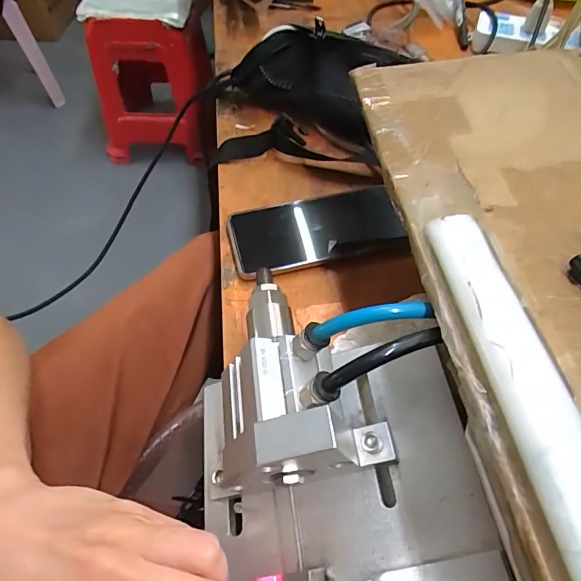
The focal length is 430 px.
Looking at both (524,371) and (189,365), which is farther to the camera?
(189,365)

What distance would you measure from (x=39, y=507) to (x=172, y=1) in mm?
1490

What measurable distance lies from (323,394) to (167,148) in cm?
155.0

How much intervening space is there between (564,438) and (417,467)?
0.331ft

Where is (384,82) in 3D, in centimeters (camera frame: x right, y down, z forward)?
(7.0, -15.6, 31.5)

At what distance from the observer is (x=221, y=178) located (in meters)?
0.45

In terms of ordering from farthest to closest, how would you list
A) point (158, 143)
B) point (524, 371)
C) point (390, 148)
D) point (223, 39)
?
point (158, 143) → point (223, 39) → point (390, 148) → point (524, 371)

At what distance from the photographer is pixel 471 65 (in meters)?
0.32

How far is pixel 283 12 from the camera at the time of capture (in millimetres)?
657

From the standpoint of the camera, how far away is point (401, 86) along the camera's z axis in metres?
0.31

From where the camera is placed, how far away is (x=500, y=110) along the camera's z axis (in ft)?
0.92

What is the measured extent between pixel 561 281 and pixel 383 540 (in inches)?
6.24

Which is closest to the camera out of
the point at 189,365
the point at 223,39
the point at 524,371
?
the point at 524,371

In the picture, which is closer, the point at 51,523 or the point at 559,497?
the point at 559,497

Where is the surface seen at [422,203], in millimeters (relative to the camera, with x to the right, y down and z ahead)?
(72, -48, 233)

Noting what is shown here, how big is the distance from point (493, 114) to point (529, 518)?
24.0 cm

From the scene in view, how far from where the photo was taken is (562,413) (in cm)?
15.5

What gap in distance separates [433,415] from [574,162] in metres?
0.17

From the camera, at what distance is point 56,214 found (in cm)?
209.7

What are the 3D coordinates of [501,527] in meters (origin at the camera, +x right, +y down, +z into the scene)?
(0.076, 0.085, 0.157)

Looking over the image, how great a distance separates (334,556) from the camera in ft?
0.76

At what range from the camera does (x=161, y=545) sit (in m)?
0.19

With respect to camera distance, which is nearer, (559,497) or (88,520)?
(559,497)
